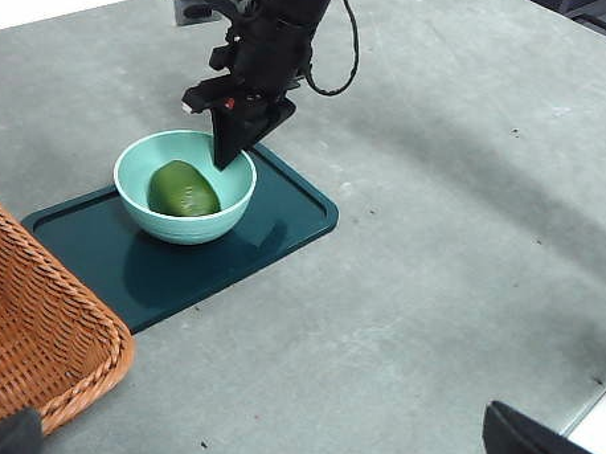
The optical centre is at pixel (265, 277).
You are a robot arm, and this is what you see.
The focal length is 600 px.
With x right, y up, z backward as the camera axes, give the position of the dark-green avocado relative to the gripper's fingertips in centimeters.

(-7.6, 10.5, -40.6)

